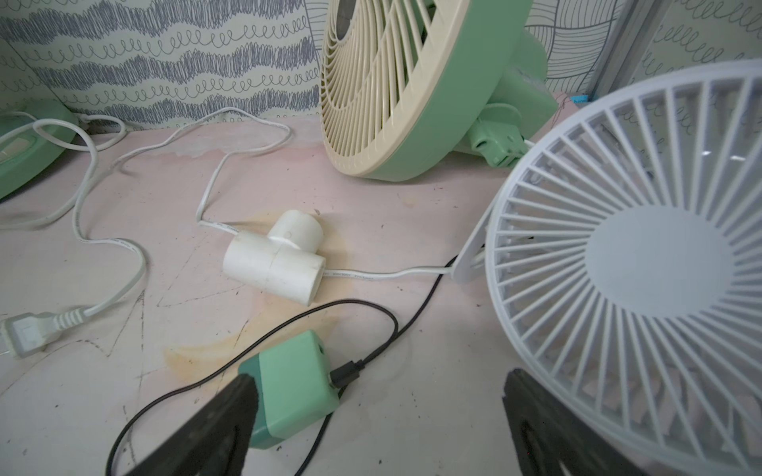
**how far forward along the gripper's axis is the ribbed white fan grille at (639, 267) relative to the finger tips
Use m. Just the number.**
0.024

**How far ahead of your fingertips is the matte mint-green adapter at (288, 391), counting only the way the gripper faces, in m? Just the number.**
0.026

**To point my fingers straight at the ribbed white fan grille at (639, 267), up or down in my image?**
up

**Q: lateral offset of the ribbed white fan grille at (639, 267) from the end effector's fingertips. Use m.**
right by 0.099

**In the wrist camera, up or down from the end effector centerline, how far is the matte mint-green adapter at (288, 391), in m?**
down by 0.041

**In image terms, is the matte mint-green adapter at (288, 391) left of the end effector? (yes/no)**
yes

